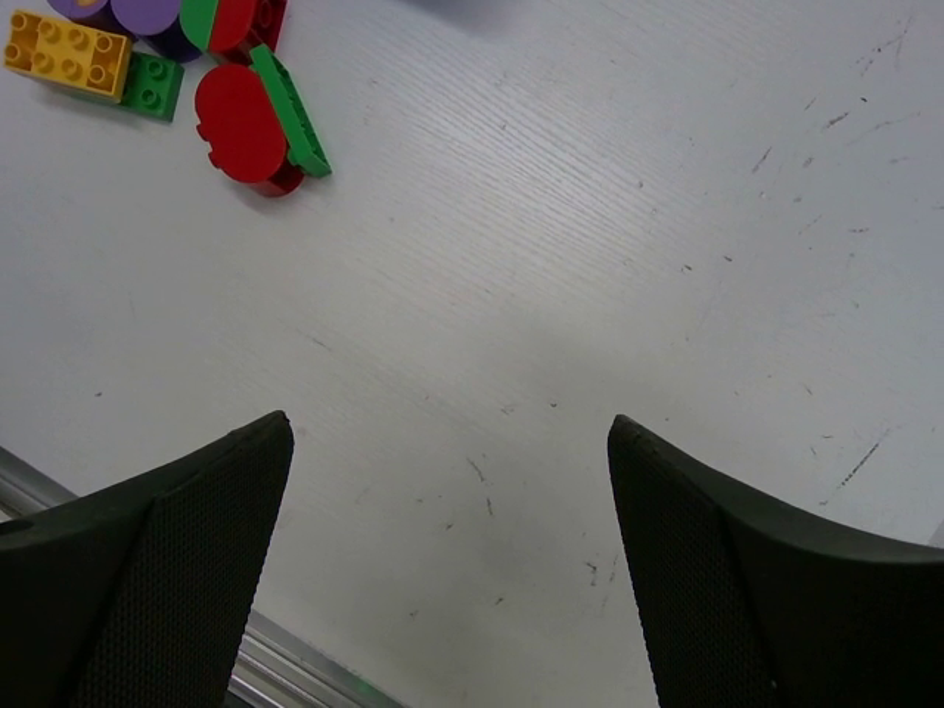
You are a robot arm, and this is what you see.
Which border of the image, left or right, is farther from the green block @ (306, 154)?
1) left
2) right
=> 2
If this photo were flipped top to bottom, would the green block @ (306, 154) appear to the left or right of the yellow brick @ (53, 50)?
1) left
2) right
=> 2
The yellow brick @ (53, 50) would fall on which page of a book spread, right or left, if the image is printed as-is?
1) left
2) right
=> 1
